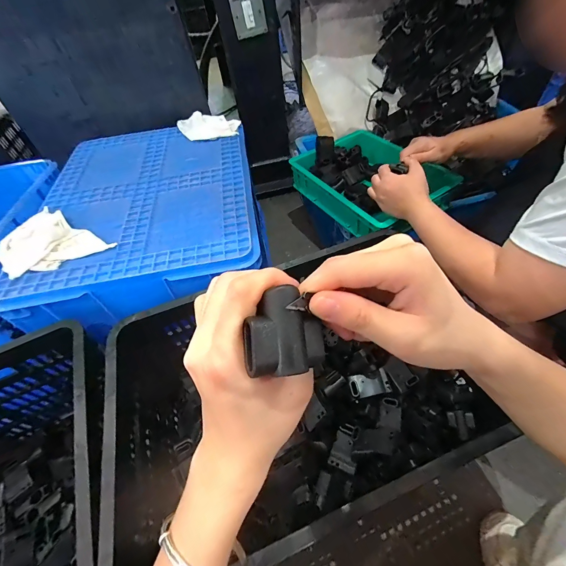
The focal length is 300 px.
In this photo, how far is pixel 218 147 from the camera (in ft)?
2.406

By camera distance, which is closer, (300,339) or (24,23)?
(300,339)

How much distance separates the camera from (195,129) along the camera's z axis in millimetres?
776

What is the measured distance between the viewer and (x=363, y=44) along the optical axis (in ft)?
3.019

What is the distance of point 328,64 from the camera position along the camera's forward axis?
899mm

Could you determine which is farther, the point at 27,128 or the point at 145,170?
the point at 27,128

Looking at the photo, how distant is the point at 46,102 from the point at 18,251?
47.5 centimetres

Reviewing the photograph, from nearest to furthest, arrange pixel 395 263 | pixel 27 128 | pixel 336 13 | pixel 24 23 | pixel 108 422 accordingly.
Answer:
pixel 395 263 → pixel 108 422 → pixel 24 23 → pixel 27 128 → pixel 336 13

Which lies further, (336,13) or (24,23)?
(336,13)

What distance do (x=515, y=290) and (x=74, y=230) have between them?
0.737 metres

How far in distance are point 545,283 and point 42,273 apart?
746 mm

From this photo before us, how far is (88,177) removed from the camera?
705 millimetres

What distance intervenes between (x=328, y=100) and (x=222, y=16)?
37.4 centimetres

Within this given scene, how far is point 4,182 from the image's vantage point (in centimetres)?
77.1

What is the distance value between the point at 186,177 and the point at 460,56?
0.921 meters

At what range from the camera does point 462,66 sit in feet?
2.879

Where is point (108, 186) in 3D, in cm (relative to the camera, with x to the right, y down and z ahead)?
(-39.5, -22.2, 67.8)

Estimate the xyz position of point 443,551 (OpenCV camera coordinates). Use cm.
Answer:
(27.1, 44.6, 51.4)

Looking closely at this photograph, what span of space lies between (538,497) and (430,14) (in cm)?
125.7

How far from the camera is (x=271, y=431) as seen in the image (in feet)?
0.545

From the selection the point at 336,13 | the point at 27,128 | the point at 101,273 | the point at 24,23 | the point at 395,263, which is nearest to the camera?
the point at 395,263

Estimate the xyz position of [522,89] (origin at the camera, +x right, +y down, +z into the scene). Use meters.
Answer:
(0.800, -0.649, 0.918)

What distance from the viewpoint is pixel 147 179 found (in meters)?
0.682
